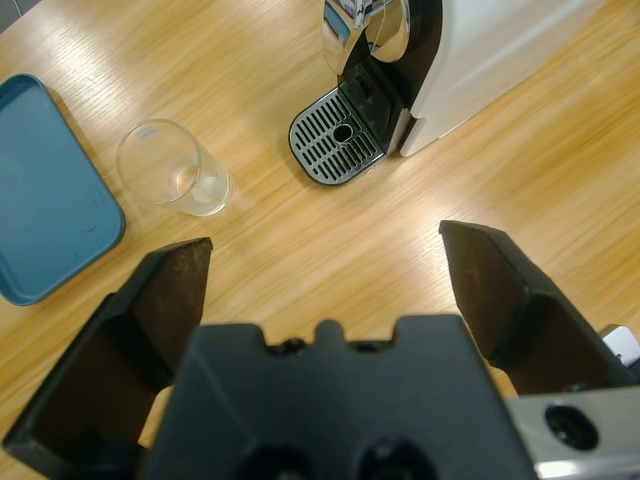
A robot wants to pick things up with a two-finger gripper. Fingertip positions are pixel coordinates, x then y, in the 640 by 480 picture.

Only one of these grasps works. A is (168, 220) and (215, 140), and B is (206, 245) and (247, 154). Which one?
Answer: A

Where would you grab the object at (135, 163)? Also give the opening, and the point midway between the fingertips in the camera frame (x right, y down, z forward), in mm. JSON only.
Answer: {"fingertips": [[147, 212], [195, 126]], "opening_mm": 90, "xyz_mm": [-142, -82, 271]}

